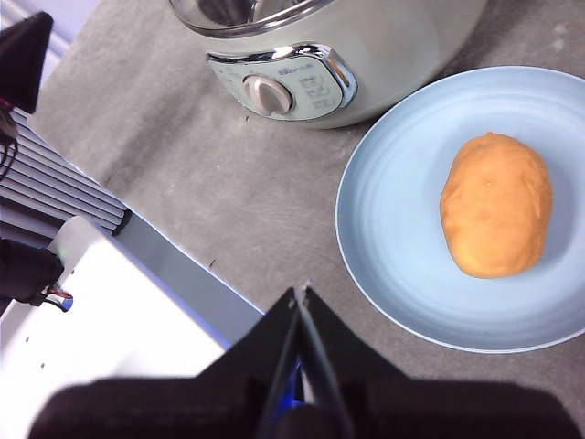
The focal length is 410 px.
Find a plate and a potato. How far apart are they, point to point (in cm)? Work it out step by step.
Plate: at (390, 238), depth: about 31.1 cm
Potato: at (496, 198), depth: about 23.2 cm
Difference across the image: about 4.9 cm
Depth difference = 31.1 - 23.2 = 7.9 cm
Total distance = sqrt(difference across the image^2 + depth difference^2) = sqrt(4.9^2 + 7.9^2) = 9.3 cm
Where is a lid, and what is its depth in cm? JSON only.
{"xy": [207, 23], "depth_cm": 30.4}
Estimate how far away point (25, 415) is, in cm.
43.3
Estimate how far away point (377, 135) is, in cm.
32.9
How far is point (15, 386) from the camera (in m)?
0.456
